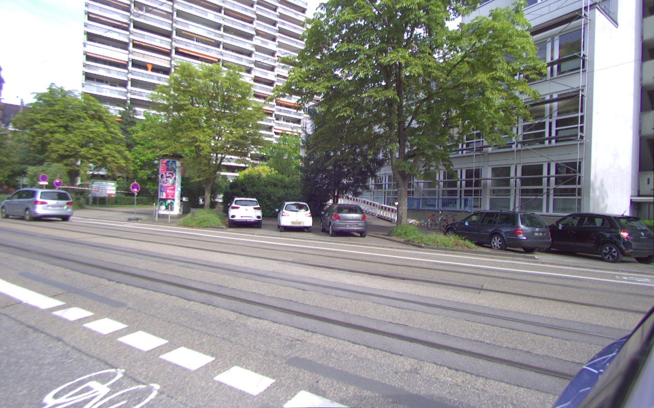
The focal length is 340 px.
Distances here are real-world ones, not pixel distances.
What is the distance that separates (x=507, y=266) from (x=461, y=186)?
18.8m

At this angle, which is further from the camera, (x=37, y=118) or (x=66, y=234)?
(x=37, y=118)

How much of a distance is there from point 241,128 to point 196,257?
45.4 feet

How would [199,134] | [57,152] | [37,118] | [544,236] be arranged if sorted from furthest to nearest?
[57,152] > [37,118] > [199,134] > [544,236]

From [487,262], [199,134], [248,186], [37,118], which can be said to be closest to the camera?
[487,262]

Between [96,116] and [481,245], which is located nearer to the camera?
[481,245]

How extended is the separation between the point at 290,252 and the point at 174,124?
17381 millimetres

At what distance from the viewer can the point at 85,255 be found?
26.6 feet

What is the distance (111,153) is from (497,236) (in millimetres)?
32322

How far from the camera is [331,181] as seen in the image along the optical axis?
68.7ft

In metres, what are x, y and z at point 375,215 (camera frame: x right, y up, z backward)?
(4.32, -1.22, -27.79)

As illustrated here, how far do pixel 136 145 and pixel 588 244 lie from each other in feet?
149

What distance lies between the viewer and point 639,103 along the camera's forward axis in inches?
825

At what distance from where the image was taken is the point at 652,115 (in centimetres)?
2119

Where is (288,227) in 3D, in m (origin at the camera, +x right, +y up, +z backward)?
(-1.68, -1.32, -16.64)

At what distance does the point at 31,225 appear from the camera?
15.5m

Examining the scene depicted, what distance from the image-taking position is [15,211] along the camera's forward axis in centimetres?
1830

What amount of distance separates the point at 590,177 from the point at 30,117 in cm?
3981

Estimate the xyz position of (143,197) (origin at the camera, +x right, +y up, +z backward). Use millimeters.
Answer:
(-22851, 314, -43082)

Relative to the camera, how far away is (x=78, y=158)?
29108 millimetres

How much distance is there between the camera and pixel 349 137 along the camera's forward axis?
17.0 meters

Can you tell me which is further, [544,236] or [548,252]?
[548,252]

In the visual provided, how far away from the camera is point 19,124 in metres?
27.8
